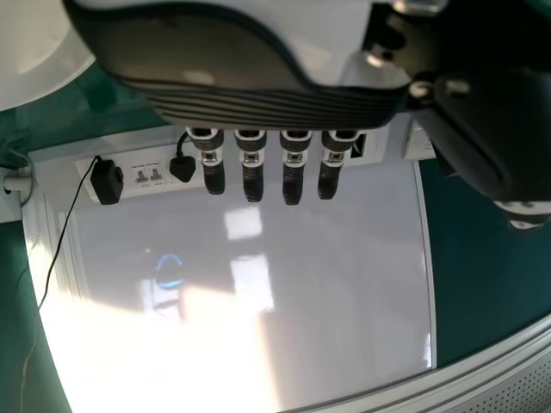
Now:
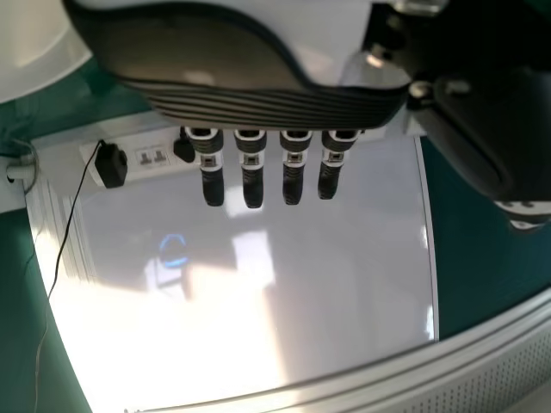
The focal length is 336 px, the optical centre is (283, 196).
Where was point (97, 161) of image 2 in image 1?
[93, 176]
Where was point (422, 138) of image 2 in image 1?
[421, 161]
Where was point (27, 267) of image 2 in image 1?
[20, 280]
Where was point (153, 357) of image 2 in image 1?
[144, 378]
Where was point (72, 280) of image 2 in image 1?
[64, 294]
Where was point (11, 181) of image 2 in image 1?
[8, 192]
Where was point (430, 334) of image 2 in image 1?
[428, 362]
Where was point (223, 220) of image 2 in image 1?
[221, 242]
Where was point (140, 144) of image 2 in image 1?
[137, 161]
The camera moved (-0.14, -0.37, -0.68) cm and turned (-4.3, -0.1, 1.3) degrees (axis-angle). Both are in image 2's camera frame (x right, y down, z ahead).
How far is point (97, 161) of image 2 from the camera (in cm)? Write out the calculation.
Match in image 1: (93, 176)
Lens distortion: too large to triangulate
Estimated depth ≈ 39.0 cm
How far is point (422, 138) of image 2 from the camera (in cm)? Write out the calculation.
Match in image 1: (421, 161)
Lens distortion: too large to triangulate
Estimated depth ≈ 59.1 cm
